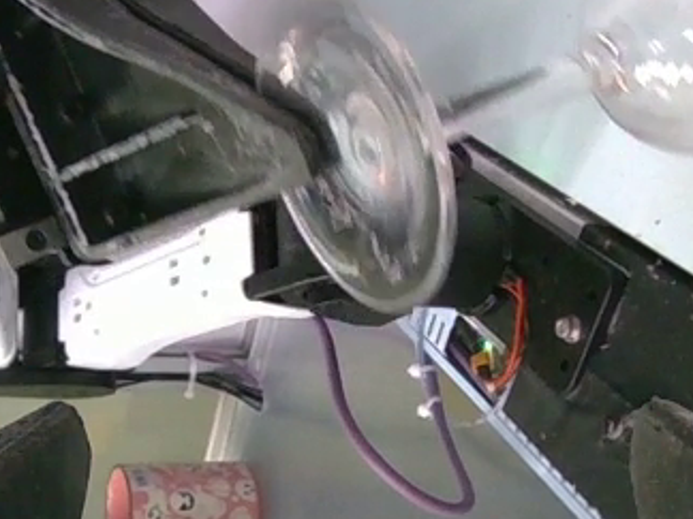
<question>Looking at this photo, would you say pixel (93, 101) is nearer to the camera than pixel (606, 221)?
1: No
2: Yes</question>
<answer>2</answer>
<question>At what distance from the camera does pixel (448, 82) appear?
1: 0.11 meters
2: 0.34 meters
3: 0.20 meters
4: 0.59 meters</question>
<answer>4</answer>
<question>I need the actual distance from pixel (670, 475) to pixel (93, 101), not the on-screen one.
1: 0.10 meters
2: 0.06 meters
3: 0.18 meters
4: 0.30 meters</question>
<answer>3</answer>
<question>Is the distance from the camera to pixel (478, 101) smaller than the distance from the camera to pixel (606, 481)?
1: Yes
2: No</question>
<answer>2</answer>
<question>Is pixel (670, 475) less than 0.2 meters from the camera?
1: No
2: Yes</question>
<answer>2</answer>
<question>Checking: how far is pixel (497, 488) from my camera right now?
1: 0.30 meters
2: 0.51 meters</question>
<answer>2</answer>
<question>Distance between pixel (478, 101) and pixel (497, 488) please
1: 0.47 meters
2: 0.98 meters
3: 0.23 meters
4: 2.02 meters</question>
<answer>3</answer>
